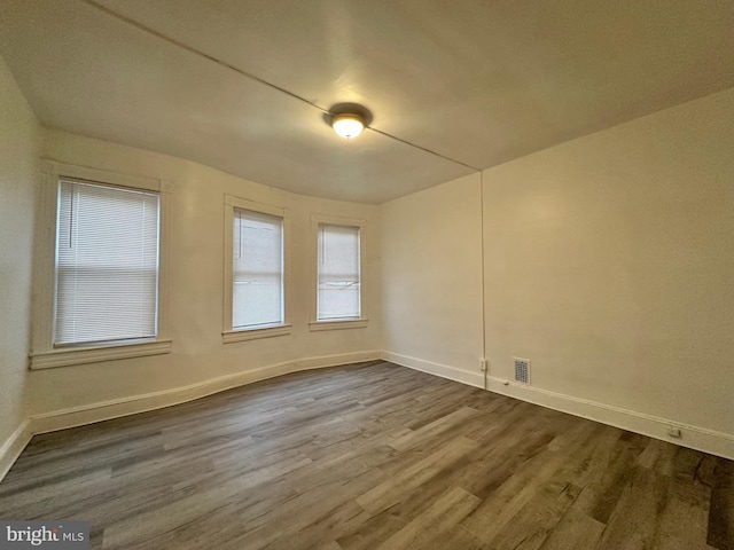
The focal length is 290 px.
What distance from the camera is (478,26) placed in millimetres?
1542

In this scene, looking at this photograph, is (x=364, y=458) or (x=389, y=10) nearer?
(x=389, y=10)

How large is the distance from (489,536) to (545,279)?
2316 millimetres

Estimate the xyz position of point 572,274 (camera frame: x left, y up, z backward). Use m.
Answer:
(-1.95, 0.01, -2.77)

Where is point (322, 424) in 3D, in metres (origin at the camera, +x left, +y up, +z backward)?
(0.39, -1.31, -2.55)

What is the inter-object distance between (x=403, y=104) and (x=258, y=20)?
1.09 meters

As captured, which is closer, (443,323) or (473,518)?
(473,518)

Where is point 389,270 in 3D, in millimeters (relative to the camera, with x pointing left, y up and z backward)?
(-363, 65, -4754)

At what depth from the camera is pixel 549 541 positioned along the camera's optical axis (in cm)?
138

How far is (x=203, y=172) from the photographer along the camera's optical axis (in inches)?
130

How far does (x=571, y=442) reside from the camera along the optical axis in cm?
225

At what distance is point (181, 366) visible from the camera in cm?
309

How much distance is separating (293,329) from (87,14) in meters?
3.44

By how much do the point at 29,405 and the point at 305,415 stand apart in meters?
2.21

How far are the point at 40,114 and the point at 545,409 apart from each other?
16.6 ft

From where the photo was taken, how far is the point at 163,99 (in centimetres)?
211

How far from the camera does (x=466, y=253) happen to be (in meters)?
3.67

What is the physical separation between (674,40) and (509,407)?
9.59 ft

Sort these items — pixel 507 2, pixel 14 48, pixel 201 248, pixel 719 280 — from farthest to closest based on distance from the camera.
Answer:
1. pixel 201 248
2. pixel 719 280
3. pixel 14 48
4. pixel 507 2

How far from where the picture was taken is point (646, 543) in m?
1.37

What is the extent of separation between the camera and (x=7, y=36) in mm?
1583

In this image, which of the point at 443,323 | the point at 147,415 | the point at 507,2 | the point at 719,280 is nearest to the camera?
the point at 507,2

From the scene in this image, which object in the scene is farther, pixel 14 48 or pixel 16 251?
pixel 16 251
